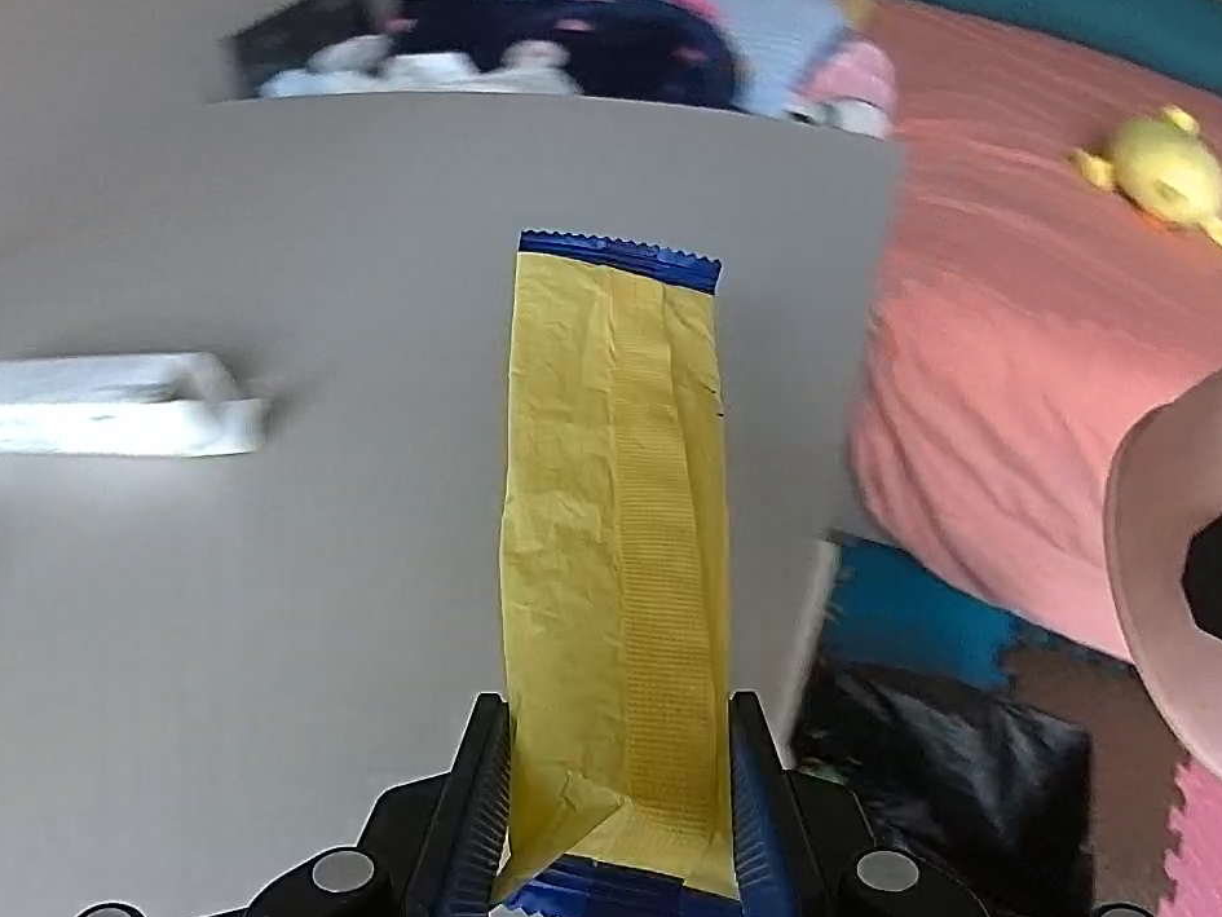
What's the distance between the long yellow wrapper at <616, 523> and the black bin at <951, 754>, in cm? 64.4 centimetres
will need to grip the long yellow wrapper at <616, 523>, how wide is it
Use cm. 3.6 centimetres
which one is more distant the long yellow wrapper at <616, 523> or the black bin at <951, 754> The black bin
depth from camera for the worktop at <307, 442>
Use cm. 21.4 centimetres
